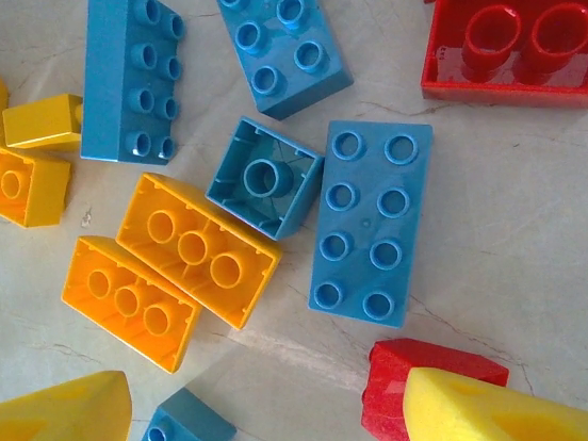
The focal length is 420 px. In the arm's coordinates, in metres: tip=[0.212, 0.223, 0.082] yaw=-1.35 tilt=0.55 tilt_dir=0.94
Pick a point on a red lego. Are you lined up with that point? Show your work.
Red lego: at (393, 357)
Going straight down, the gripper lands at: (337, 315)
Gap right in the picture ≈ 0.022 m
Gap up in the picture ≈ -0.007 m
Picture right, in the arm's axes = (cos(yaw), sin(yaw)) = (cos(-1.35), sin(-1.35)) = (0.219, -0.976)
Picture up, in the arm's axes = (-sin(yaw), cos(yaw)) = (0.976, 0.219)
Move = gap right × picture right + gap up × picture up = 0.022 × (0.219, -0.976) + (-0.007) × (0.976, 0.219) = (-0.002, -0.023) m
Goal = tip + move = (0.212, 0.223) + (-0.002, -0.023) = (0.210, 0.200) m
Distance to move = √((-0.002)² + (-0.023)²) = 0.023 m
Lined up (within 0.02 m)? 0.023 ≥ 0.02, so no
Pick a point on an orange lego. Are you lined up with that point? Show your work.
Orange lego: at (223, 263)
Going straight down, the gripper lands at: (337, 315)
Gap right in the picture ≈ -0.038 m
Gap up in the picture ≈ 0.022 m
Picture right, in the arm's axes = (cos(yaw), sin(yaw)) = (cos(-1.35), sin(-1.35)) = (0.219, -0.976)
Picture up, in the arm's axes = (-sin(yaw), cos(yaw)) = (0.976, 0.219)
Move = gap right × picture right + gap up × picture up = -0.038 × (0.219, -0.976) + 0.022 × (0.976, 0.219) = (0.013, 0.042) m
Goal = tip + move = (0.212, 0.223) + (0.013, 0.042) = (0.225, 0.265) m
Distance to move = √(0.013² + 0.042²) = 0.044 m
Lined up (within 0.02 m)? 0.044 ≥ 0.02, so no
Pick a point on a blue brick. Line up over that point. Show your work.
Blue brick: at (293, 66)
Going straight down, the gripper lands at: (337, 315)
Gap right in the picture ≈ -0.009 m
Gap up in the picture ≈ 0.088 m
Picture right, in the arm's axes = (cos(yaw), sin(yaw)) = (cos(-1.35), sin(-1.35)) = (0.219, -0.976)
Picture up, in the arm's axes = (-sin(yaw), cos(yaw)) = (0.976, 0.219)
Move = gap right × picture right + gap up × picture up = -0.009 × (0.219, -0.976) + 0.088 × (0.976, 0.219) = (0.084, 0.028) m
Goal = tip + move = (0.212, 0.223) + (0.084, 0.028) = (0.296, 0.251) m
Distance to move = √(0.084² + 0.028²) = 0.089 m
Lined up already (within 0.02 m)? 0.089 ≥ 0.02, so no
